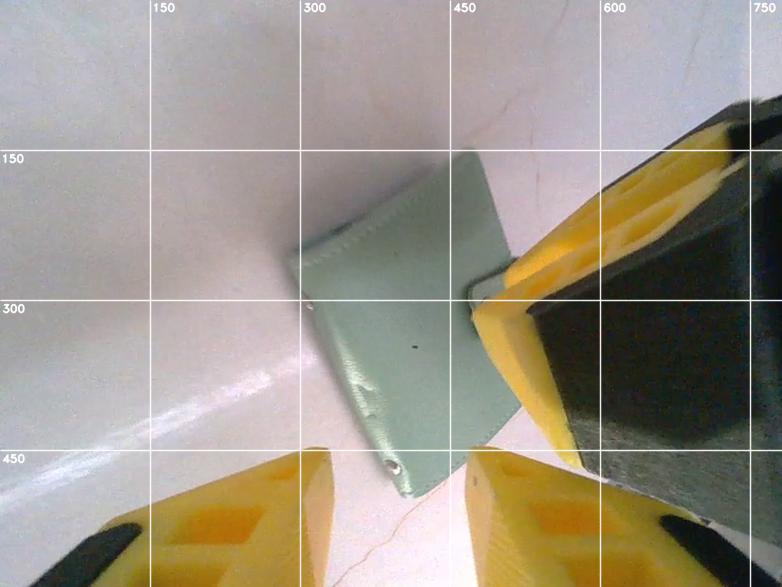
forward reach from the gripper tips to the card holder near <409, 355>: 3 in.
